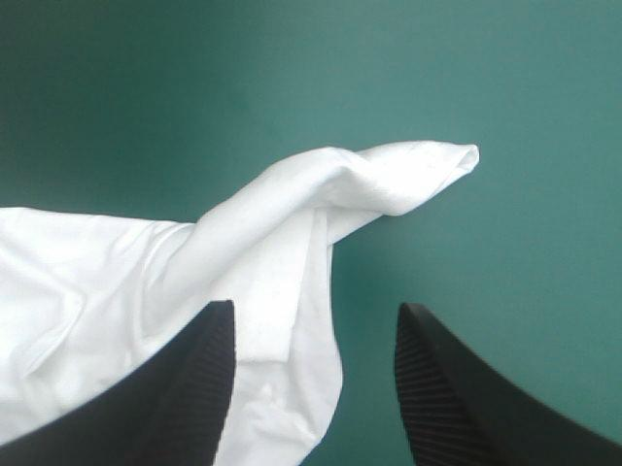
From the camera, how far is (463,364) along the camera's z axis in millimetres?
89

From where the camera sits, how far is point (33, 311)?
0.247 meters

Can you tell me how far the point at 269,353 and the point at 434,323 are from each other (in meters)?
0.148

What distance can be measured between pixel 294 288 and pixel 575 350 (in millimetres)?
140

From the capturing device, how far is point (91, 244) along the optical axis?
0.247 metres

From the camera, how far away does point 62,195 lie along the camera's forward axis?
25.0 centimetres

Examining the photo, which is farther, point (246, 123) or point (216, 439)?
point (246, 123)

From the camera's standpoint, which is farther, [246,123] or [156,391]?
[246,123]

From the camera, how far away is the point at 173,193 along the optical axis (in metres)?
0.247

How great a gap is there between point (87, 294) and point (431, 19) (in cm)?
22.2

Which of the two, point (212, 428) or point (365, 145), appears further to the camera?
point (365, 145)

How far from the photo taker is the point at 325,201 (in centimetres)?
23.3

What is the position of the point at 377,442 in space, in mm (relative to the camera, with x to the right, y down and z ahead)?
(34, 116, 242)

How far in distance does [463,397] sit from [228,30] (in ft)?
0.712

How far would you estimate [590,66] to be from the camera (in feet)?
0.773

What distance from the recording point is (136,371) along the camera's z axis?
85 millimetres

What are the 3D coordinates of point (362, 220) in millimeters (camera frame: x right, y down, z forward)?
(26, 5, 239)

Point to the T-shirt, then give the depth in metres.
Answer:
[389, 179], 0.225 metres
